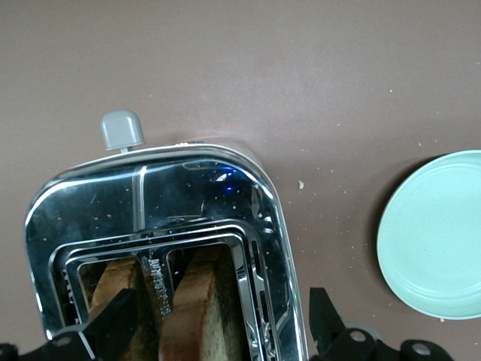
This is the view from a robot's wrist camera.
Prompt: If this photo were mirrored left to right, would the toaster end up on the left half?
Response: no

Prompt: Left or right: which direction should I push the toaster to widen its gap from the photo's centre line?
Response: left

